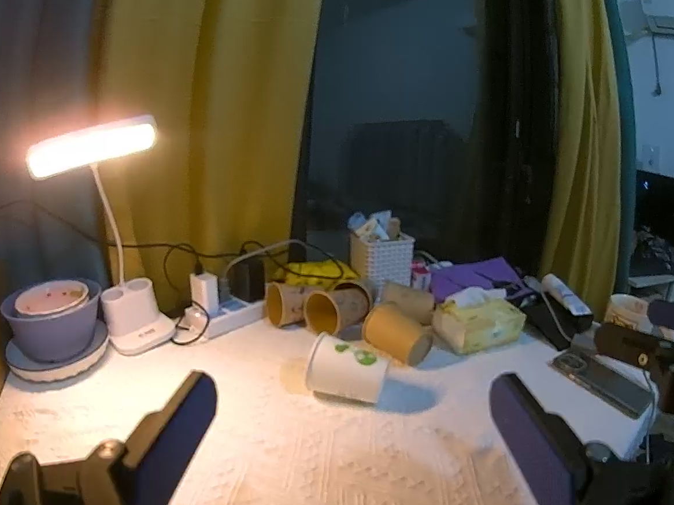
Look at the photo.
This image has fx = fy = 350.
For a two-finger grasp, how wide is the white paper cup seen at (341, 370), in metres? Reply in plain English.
A gripper closing on the white paper cup seen at (341, 370) needs an opening of about 0.082 metres.
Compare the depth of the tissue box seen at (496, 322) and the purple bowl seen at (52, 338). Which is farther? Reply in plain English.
Between the tissue box seen at (496, 322) and the purple bowl seen at (52, 338), the object deeper in the scene is the tissue box.
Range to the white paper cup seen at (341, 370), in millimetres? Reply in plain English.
The camera is separated from the white paper cup seen at (341, 370) by 365 millimetres.
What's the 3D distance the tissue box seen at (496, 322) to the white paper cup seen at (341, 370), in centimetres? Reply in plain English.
The estimated distance from the white paper cup seen at (341, 370) to the tissue box seen at (496, 322) is 26.0 centimetres.
